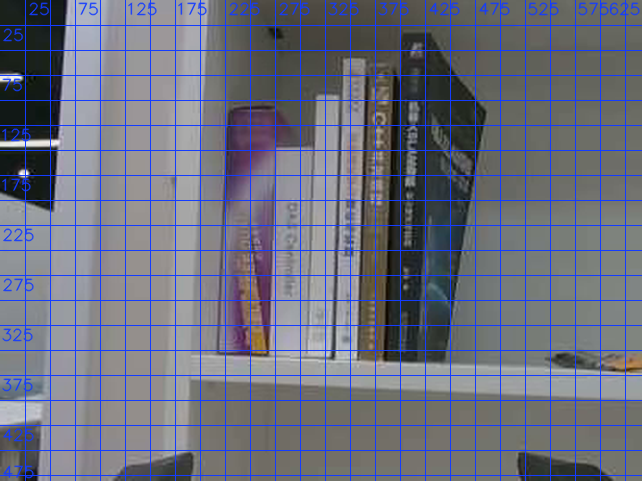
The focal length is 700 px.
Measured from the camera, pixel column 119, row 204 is 80.0 centimetres away.
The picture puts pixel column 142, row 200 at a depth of 79.6 centimetres.
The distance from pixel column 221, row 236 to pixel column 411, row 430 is 29.2 centimetres.
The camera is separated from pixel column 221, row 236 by 56.9 centimetres.
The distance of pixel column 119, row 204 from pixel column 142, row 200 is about 2.8 centimetres.
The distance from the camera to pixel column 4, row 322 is 500.8 centimetres.
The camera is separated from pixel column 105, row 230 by 79.8 centimetres.
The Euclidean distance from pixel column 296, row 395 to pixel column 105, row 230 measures 29.1 centimetres.
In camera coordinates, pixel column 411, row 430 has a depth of 69.7 centimetres.
